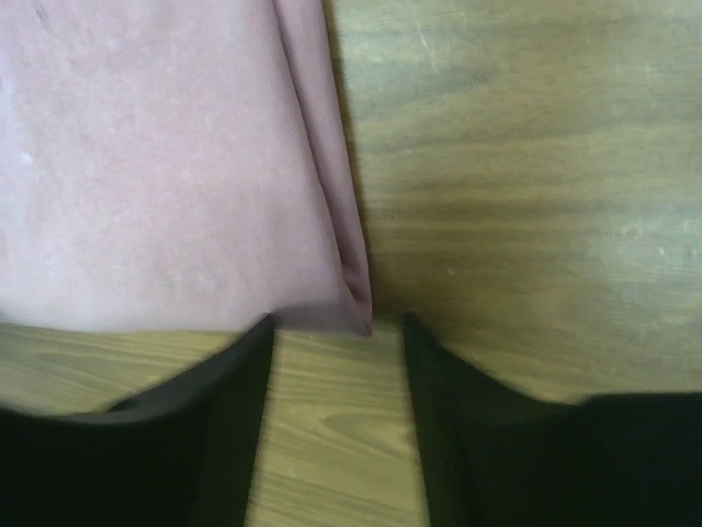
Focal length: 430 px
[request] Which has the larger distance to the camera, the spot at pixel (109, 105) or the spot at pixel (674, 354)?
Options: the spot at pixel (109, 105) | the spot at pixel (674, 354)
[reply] the spot at pixel (109, 105)
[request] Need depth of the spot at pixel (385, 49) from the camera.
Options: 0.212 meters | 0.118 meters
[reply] 0.118 meters
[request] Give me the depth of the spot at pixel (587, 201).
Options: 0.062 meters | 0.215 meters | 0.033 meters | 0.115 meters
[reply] 0.115 meters
